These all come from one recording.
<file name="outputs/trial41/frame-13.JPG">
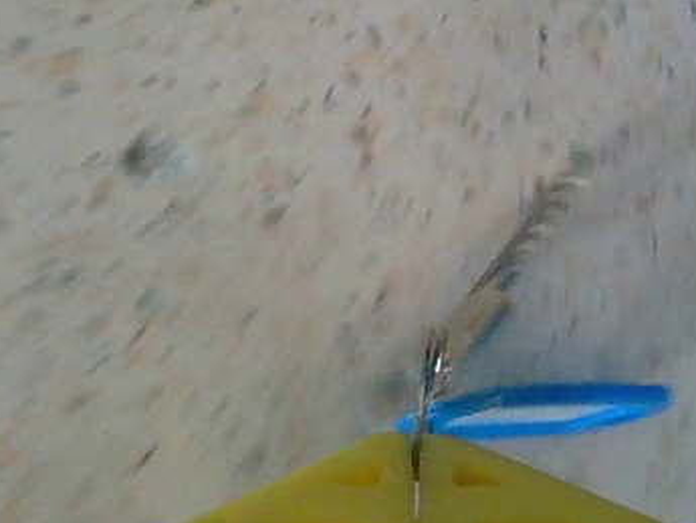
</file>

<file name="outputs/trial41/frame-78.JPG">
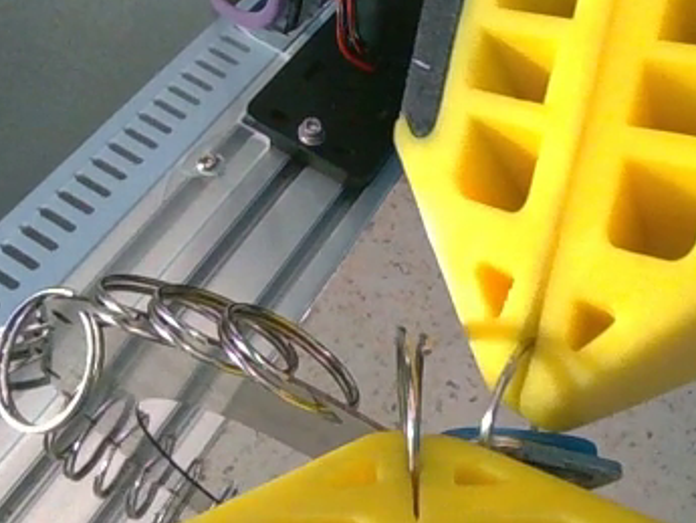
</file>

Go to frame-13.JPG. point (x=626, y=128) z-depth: 5 inches
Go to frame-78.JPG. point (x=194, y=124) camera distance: 15 inches
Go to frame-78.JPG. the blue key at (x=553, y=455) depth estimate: 4 inches
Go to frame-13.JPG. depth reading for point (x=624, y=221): 5 inches
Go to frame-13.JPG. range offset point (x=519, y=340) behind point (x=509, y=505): 2 inches
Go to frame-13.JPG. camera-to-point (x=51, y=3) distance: 5 inches
